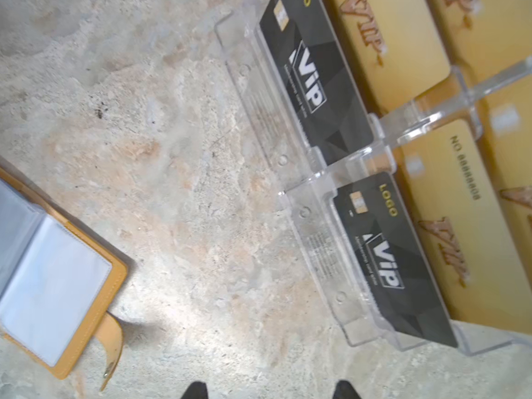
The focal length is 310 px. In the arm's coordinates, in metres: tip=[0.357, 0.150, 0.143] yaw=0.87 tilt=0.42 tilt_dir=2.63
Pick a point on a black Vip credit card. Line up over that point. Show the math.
Black Vip credit card: pixel (295, 26)
Spot straight below the gripper: (282, 281)
Gap right in the image ≈ 0.008 m
Gap up in the image ≈ 0.141 m
Image right, in the arm's axes = (cos(yaw), sin(yaw)) = (cos(0.87), sin(0.87)) = (0.645, 0.764)
Image up, in the arm's axes = (-sin(yaw), cos(yaw)) = (-0.764, 0.645)
Move = gap right * image right + gap up * image up = 0.008 * (0.645, 0.764) + 0.141 * (-0.764, 0.645) = (-0.103, 0.097) m
Target = tip + move = (0.357, 0.150) + (-0.103, 0.097) = (0.254, 0.247) m
Length of the move = sqrt((-0.103)^2 + 0.097^2) = 0.141 m
Lined up before the move (within 0.02 m)? 0.141 >= 0.02, so no
